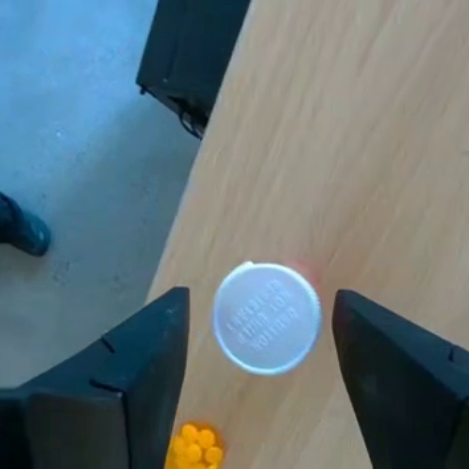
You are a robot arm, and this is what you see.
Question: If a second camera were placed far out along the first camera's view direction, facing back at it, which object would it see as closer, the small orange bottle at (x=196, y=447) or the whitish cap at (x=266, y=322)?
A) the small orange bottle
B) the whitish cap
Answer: A) the small orange bottle

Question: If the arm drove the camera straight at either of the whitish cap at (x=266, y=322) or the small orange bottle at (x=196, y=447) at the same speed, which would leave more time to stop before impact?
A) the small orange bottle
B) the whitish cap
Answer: A) the small orange bottle

